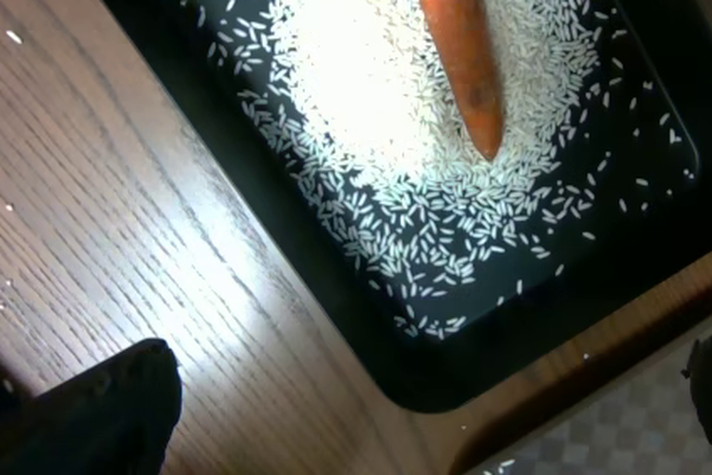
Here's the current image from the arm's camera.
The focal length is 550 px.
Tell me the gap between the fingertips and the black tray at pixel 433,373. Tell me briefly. 16.6 cm from the fingertips.
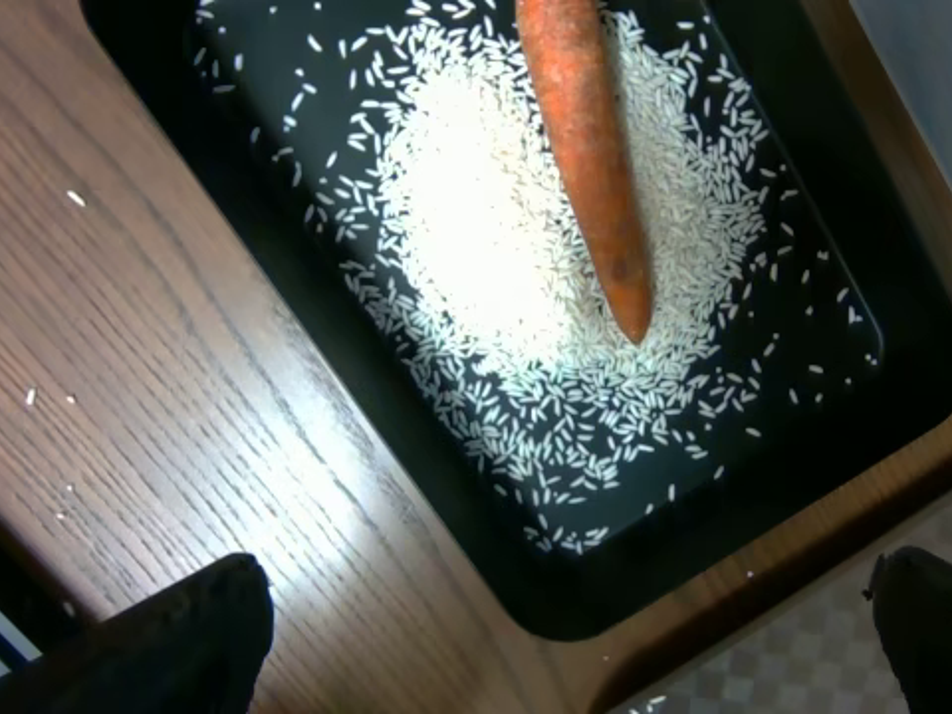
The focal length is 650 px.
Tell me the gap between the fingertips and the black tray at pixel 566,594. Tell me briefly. 16.7 cm from the fingertips.
